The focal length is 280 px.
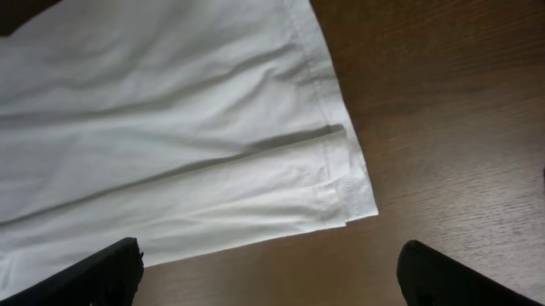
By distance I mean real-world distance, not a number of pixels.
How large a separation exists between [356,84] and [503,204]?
6.58 inches

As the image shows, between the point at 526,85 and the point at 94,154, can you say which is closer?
the point at 526,85

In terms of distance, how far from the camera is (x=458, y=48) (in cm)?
21.8

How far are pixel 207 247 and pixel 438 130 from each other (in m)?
0.259

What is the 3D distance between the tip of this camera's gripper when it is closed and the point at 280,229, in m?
0.197

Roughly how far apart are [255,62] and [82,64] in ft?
0.599

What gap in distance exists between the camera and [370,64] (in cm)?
23.3

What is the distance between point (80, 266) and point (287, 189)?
21.4cm

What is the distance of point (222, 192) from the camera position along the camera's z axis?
287 mm

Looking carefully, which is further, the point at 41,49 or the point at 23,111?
the point at 23,111

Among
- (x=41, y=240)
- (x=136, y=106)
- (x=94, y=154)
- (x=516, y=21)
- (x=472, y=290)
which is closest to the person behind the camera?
(x=472, y=290)

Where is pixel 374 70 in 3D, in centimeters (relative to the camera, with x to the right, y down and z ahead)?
(8.8, -7.0, 23.3)

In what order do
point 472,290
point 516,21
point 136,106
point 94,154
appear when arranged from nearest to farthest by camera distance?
point 472,290, point 516,21, point 136,106, point 94,154

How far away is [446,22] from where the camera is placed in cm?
21.6

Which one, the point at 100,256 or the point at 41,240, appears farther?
the point at 41,240

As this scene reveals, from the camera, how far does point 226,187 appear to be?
0.285 meters

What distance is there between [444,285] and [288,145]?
0.646 feet

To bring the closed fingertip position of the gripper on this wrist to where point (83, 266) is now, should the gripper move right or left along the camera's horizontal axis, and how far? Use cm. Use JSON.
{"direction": "left", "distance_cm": 4.8}

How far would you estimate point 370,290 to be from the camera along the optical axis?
0.284m

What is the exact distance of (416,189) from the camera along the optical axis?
250 mm

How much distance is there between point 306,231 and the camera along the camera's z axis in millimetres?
281

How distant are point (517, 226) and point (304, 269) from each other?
0.198m

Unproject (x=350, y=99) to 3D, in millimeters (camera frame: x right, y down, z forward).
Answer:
(71, -46, 242)

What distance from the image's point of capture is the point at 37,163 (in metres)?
0.323

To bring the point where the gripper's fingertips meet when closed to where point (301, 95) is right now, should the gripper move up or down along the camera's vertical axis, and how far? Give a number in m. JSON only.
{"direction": "up", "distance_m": 0.086}

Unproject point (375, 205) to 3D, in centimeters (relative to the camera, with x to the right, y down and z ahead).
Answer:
(9.9, 5.0, 26.1)

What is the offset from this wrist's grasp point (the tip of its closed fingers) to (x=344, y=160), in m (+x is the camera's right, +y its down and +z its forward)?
(0.069, -0.027, 0.161)
